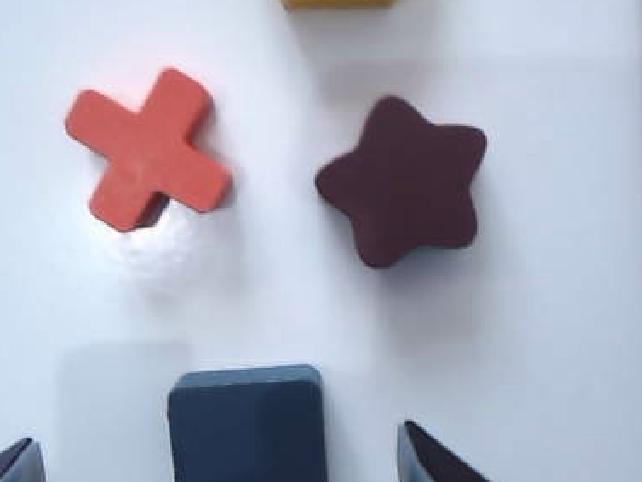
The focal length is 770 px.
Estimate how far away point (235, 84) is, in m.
0.169
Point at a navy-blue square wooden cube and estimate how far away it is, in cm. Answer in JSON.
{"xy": [247, 440], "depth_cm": 16.7}
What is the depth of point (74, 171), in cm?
17.5
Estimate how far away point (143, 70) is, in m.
0.170
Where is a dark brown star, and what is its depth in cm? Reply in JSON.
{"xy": [402, 181], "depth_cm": 15.8}
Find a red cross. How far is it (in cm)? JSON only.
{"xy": [149, 150], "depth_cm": 16.1}
